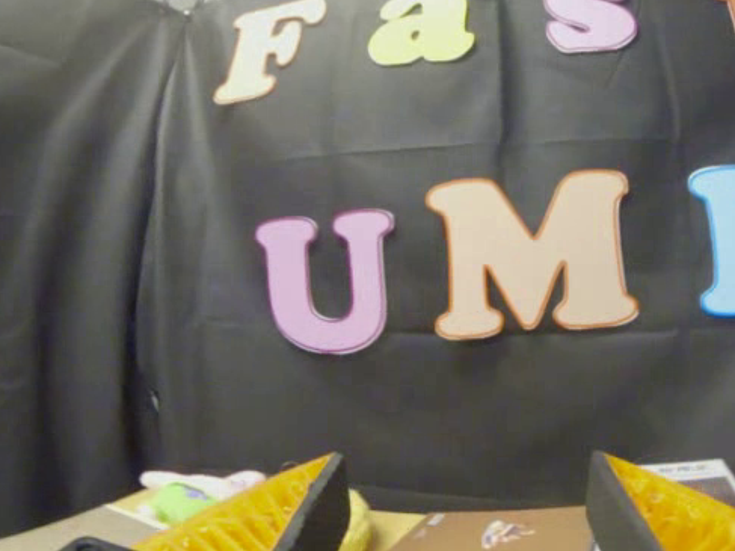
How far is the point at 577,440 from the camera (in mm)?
785

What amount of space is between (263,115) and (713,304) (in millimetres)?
1058

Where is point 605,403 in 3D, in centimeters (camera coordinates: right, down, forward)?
(40.9, 26.6, 77.2)

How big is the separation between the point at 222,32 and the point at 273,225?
71.0cm

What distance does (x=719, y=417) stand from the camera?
0.688 meters

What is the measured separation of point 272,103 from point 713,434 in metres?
1.227

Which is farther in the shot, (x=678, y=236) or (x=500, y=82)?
(x=500, y=82)

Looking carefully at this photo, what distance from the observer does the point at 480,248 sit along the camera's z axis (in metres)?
0.875

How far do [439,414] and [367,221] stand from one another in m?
0.445

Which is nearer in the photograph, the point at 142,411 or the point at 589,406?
the point at 589,406

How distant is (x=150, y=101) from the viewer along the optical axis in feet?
3.821

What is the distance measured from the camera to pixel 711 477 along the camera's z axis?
47.5 centimetres

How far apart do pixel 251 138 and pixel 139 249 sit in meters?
0.405

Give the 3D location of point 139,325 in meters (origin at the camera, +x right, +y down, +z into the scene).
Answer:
(-0.560, 0.134, 1.108)

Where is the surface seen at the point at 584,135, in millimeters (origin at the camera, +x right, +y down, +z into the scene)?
(390, -303, 816)

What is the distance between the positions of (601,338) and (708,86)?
60.8 cm

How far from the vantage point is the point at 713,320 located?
710 mm

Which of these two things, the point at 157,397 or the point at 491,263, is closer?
the point at 491,263

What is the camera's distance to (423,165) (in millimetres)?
929

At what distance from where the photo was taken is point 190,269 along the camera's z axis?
112.4cm

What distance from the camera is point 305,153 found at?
3.407 ft
